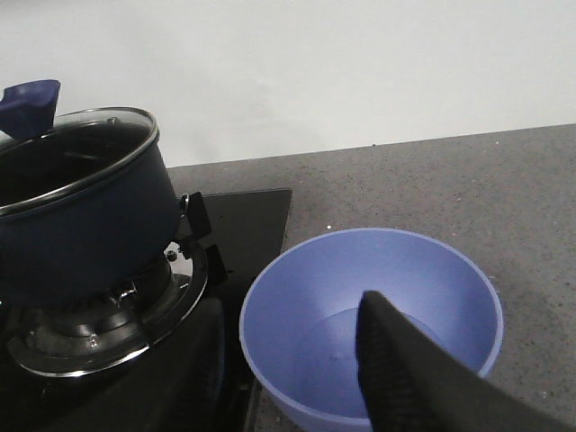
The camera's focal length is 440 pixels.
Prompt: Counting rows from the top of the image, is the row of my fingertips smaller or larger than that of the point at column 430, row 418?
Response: Smaller.

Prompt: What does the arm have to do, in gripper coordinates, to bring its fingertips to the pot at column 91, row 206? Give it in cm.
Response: 13.0 cm to the left / 3.2 cm down / 17.7 cm forward.

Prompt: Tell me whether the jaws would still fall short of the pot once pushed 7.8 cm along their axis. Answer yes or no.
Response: Yes.

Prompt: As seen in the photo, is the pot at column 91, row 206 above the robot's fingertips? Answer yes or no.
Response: Yes.

